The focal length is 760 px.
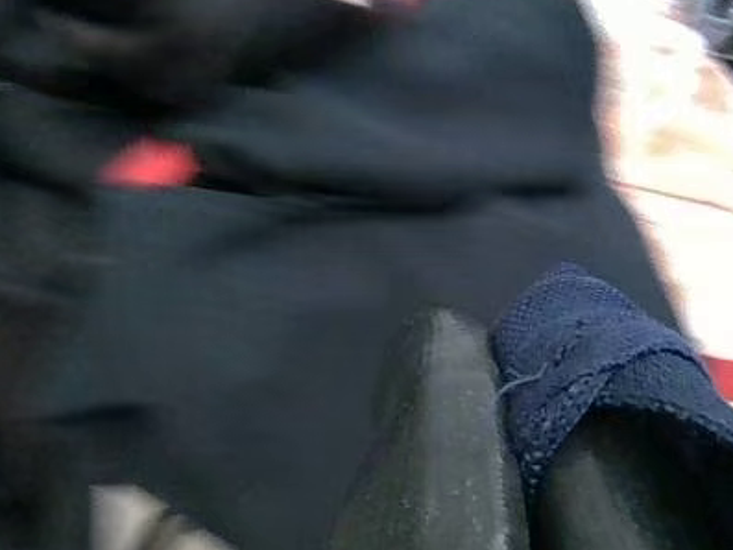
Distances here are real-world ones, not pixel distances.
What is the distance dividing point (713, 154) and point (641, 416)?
0.405 meters

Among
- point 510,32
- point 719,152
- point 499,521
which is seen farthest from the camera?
point 719,152

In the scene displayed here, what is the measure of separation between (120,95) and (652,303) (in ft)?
0.629

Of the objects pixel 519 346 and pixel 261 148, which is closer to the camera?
pixel 519 346

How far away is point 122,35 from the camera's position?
265 millimetres

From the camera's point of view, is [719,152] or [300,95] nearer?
[300,95]

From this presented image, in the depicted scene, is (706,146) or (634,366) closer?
(634,366)

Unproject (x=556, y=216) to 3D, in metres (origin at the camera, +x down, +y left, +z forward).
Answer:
(-0.020, -0.067, 0.258)

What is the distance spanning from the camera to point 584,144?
293 mm

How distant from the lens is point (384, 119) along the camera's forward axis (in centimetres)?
27.3

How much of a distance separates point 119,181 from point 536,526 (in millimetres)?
216

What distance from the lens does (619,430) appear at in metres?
0.061

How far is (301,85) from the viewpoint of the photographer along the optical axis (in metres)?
0.284

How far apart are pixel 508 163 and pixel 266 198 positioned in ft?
0.283

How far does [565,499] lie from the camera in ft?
0.191

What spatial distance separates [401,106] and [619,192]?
9.0 centimetres

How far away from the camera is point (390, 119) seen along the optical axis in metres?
0.274

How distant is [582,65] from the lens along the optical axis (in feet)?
1.034

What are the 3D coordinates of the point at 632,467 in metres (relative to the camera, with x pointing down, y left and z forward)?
(0.016, -0.022, 0.058)

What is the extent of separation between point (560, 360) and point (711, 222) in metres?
0.302

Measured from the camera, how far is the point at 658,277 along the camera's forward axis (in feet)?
0.790

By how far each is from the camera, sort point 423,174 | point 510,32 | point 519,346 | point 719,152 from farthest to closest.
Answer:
point 719,152 > point 510,32 > point 423,174 > point 519,346

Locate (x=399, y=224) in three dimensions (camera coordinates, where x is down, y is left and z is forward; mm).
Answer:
(-16, -11, 244)
